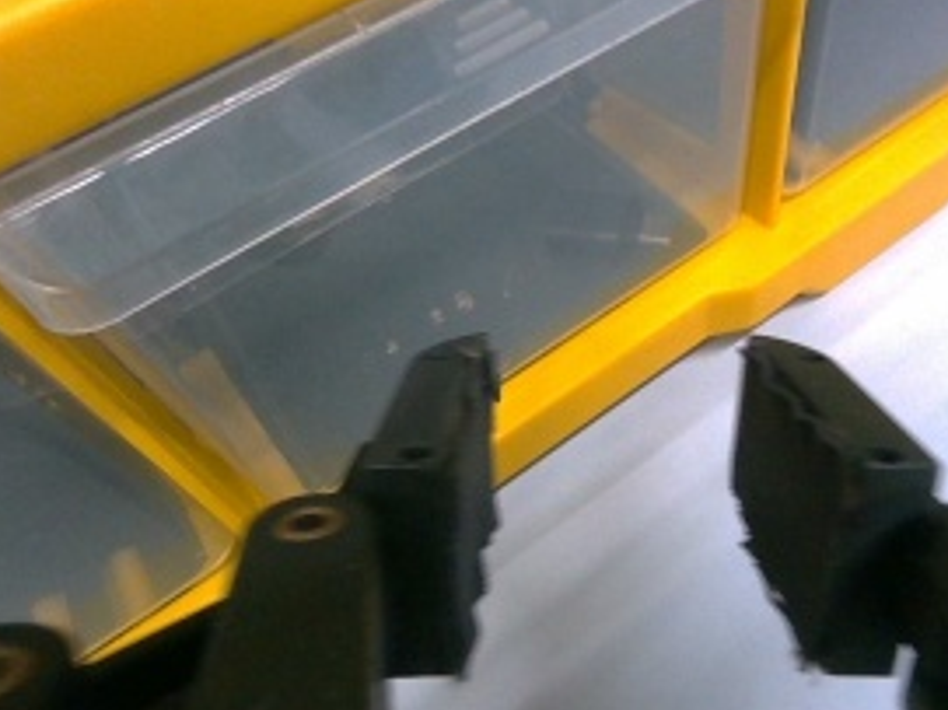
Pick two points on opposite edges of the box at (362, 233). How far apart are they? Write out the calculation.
Actual size: about 10.5 cm
Endpoints: (118, 353), (753, 44)
Size in pixels = sqrt((753 - 118)^2 + (353 - 44)^2) = 706 px
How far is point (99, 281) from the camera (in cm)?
7.6
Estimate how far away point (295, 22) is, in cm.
7.7
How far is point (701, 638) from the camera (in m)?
0.140
